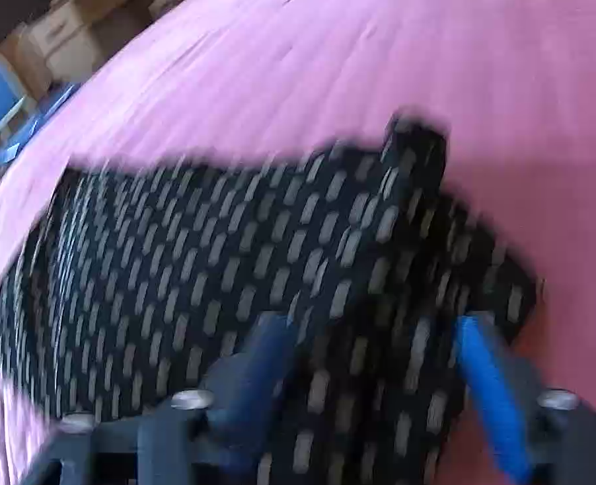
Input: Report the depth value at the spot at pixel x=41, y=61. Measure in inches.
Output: ~61.1 in.
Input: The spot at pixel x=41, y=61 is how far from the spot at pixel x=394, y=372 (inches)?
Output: ~83.2 in.
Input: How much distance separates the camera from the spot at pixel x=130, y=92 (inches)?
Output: ~24.1 in.
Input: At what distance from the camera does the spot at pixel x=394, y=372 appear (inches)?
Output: ~5.5 in.
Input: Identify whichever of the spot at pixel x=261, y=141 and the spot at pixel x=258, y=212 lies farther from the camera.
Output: The spot at pixel x=261, y=141.
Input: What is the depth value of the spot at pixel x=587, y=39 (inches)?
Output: ~9.6 in.
